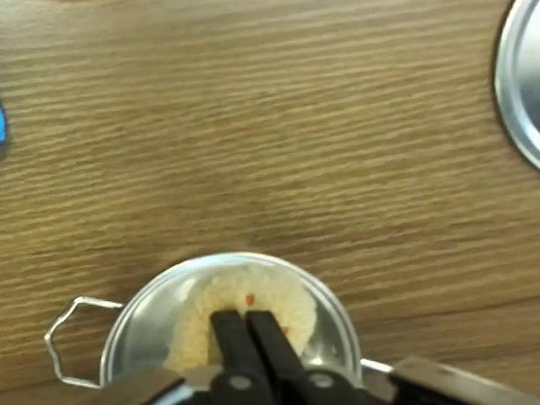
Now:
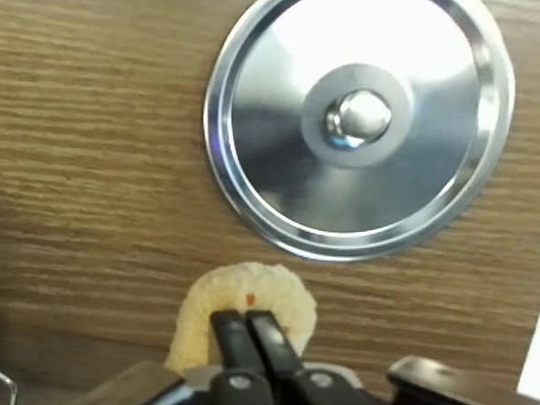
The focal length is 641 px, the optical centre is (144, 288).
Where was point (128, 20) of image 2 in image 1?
[412, 35]
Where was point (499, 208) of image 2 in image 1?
out of view
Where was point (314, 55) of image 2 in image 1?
out of view
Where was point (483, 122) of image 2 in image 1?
out of view
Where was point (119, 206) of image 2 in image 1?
[432, 194]
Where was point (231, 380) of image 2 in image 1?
on the gripper
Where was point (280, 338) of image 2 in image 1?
on the gripper
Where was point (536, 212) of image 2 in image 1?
out of view
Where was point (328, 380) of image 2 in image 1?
on the gripper
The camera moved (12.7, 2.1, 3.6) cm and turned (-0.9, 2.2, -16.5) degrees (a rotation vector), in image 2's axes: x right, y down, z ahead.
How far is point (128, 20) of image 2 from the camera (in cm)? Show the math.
Same point in image 1: (412, 35)
Lens distortion: small
Without the rotation = (412, 35) rotated by (0.9, -2.2, 16.5) degrees = (446, 110)
Parallax in x = 446 − 128 = 318 px
Pixels from centre = 446 − 144 = 302 px
Depth = (focal length × move right − pixels from centre × move ahead) ÷ parallax = (641 × 12.7 − 302 × 3.6) ÷ 318 = (8140.7 − 1087.2) ÷ 318 = 7053.5 ÷ 318 = 22.2 cm
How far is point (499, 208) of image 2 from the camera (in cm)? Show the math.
Same point in image 1: out of view, so can't triangulate
Depth by eye ≈ 23.0 cm
